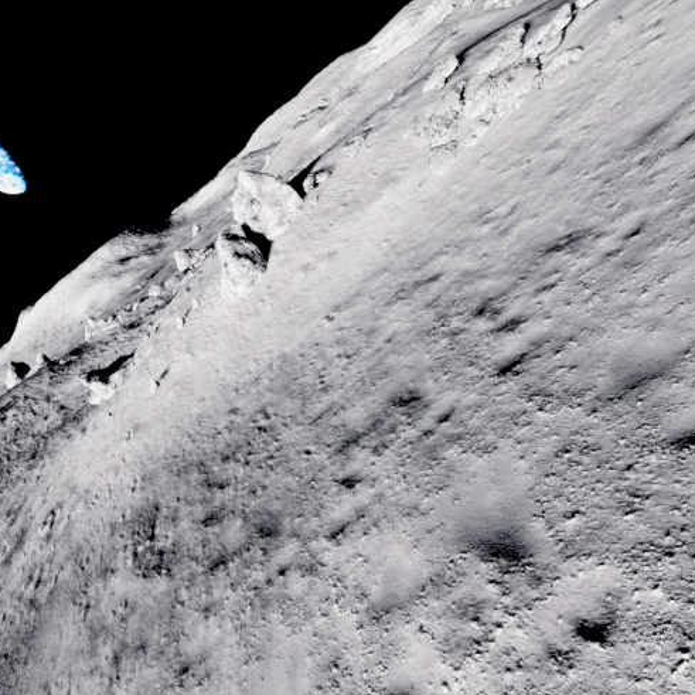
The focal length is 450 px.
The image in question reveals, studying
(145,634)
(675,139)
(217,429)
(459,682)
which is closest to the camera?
(459,682)

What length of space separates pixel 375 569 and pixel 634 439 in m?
3.96

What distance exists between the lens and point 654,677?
3.30 meters

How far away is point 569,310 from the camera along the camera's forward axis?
278 inches

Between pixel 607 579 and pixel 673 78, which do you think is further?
pixel 673 78

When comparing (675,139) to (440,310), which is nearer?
(675,139)

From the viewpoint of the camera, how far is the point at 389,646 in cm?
549

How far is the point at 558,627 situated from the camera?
13.3 ft

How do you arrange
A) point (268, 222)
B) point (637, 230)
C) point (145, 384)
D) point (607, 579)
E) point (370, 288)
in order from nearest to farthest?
point (607, 579) → point (637, 230) → point (370, 288) → point (268, 222) → point (145, 384)

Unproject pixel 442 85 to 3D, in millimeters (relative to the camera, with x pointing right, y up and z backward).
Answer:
(4009, 10977, -19266)

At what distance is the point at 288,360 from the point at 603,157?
36.4 feet

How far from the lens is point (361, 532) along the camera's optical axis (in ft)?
24.3

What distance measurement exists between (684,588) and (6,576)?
86.7 feet

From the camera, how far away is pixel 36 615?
15709 mm

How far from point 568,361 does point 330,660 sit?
17.5 feet

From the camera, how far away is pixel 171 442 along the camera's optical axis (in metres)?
18.5

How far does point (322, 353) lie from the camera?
47.2ft

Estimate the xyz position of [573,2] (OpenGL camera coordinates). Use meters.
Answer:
(7.84, 11.90, -15.75)

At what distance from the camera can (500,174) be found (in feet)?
40.9

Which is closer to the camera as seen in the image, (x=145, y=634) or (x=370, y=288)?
(x=145, y=634)

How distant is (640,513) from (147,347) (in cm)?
3005

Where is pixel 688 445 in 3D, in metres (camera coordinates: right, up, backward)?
(3.28, -0.94, -4.21)

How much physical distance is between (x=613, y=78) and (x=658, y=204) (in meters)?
5.71
